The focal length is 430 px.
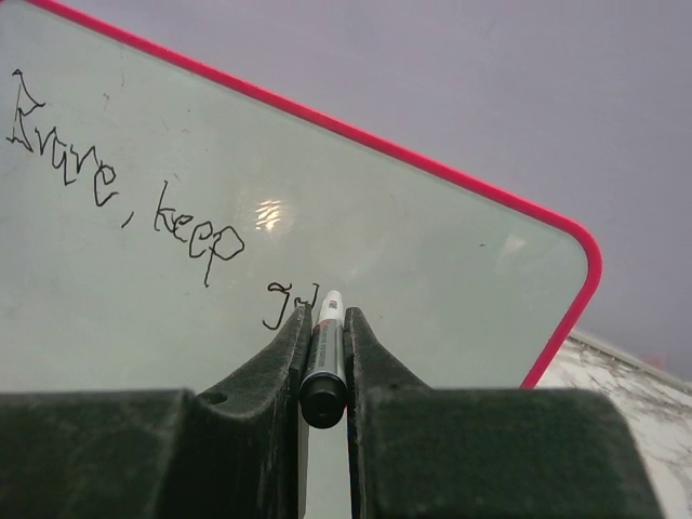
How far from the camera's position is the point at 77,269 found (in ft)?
0.827

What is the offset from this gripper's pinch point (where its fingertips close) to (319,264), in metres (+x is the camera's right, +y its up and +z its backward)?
(-0.010, 0.019, -0.072)

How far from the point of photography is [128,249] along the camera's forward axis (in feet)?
0.793

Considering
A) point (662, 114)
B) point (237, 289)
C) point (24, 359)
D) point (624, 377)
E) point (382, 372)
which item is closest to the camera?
point (382, 372)

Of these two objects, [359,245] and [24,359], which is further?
[24,359]

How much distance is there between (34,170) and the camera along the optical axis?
0.242 m

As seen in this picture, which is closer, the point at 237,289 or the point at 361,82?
the point at 237,289

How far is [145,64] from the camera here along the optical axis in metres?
0.214

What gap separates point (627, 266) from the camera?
0.571 meters

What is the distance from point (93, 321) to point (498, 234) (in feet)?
0.790

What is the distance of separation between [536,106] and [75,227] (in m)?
0.499

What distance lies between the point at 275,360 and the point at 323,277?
0.126 metres

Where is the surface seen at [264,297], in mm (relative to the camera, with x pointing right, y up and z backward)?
(-46, -19, -231)

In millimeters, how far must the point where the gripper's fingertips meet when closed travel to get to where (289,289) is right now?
83

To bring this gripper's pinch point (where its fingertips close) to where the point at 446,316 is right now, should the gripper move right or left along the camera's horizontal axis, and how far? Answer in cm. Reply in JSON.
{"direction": "right", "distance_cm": 5.4}

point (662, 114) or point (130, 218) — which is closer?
point (130, 218)

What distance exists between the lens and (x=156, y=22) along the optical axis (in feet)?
1.986

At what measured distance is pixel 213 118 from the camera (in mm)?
214

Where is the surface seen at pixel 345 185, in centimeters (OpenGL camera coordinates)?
(-0.2, 3.8, -20.8)

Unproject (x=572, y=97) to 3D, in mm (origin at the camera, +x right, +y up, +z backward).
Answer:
(263, 194, -494)

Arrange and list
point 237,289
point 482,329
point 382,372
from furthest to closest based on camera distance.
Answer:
point 237,289 > point 482,329 > point 382,372

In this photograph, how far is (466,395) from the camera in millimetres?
34

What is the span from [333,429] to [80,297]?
17.3 cm

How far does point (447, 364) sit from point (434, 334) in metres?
0.018

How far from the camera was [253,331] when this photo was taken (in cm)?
23.7

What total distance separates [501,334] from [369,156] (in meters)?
0.109

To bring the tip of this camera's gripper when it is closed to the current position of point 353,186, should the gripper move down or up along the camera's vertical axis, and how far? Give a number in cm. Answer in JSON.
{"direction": "up", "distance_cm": 5.7}
